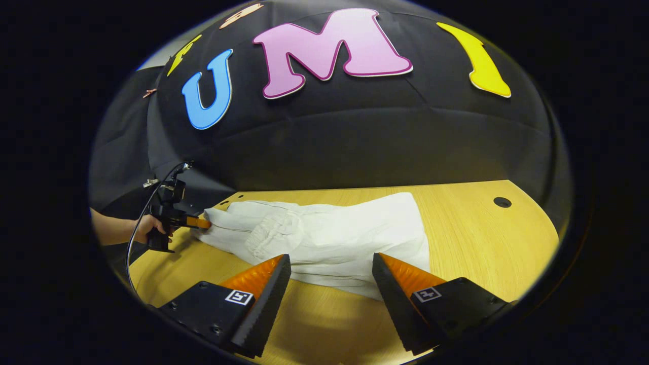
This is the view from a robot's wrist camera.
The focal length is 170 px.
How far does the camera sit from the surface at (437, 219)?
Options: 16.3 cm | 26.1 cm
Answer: 26.1 cm
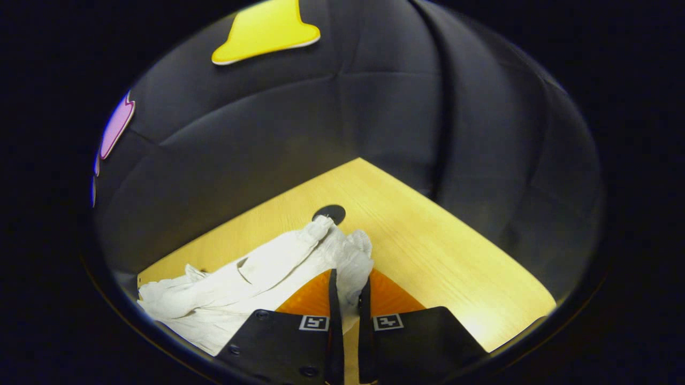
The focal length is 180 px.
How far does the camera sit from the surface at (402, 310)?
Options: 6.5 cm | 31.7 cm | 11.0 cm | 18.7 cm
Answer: 6.5 cm
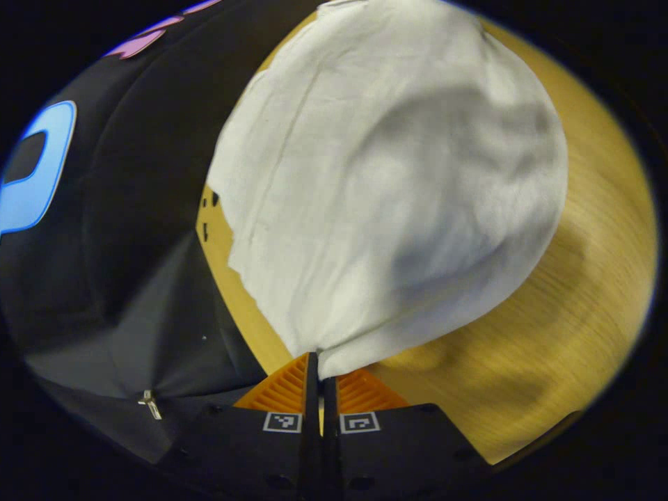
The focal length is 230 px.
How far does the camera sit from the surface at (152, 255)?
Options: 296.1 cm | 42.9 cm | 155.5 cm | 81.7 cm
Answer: 42.9 cm
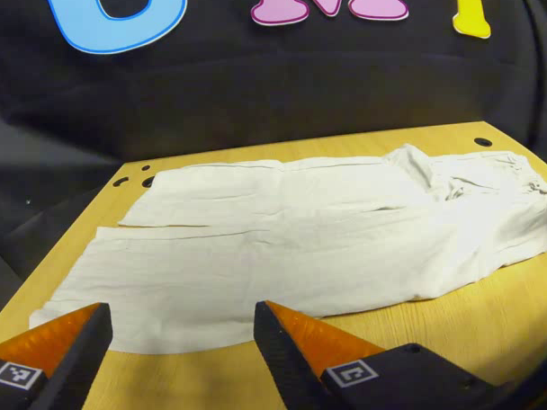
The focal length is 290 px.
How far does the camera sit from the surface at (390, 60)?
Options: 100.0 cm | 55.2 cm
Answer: 55.2 cm
